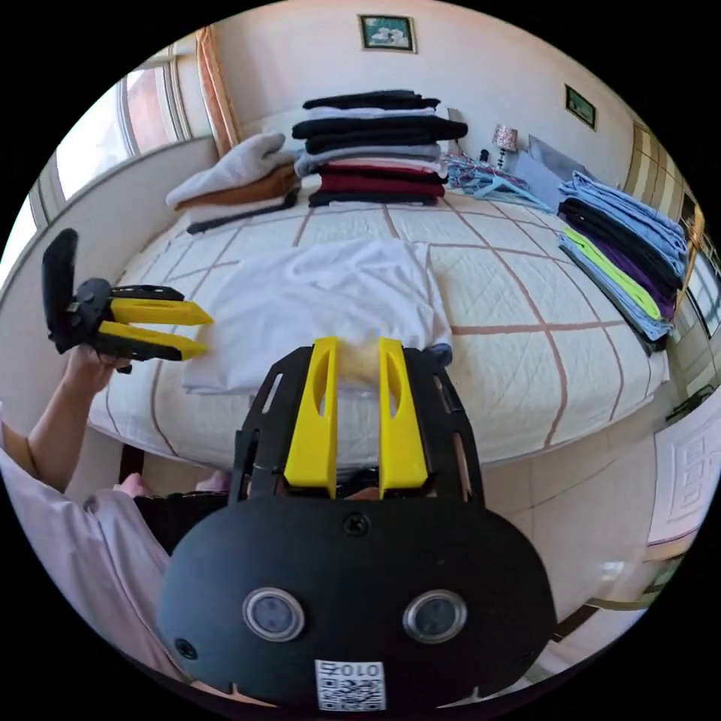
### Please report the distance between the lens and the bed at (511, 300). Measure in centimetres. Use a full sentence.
The bed at (511, 300) lies at roughly 26.2 centimetres from the camera.

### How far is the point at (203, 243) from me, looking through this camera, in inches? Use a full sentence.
The camera is separated from the point at (203, 243) by 17.4 inches.

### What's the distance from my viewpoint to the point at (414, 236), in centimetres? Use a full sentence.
The camera is separated from the point at (414, 236) by 35.3 centimetres.

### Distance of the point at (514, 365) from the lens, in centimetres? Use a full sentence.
The distance between the lens and the point at (514, 365) is 21.7 centimetres.

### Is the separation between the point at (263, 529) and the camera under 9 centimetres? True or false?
true

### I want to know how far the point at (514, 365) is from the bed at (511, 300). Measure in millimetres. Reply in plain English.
Straight-line distance, the point at (514, 365) to the bed at (511, 300): 117 millimetres.

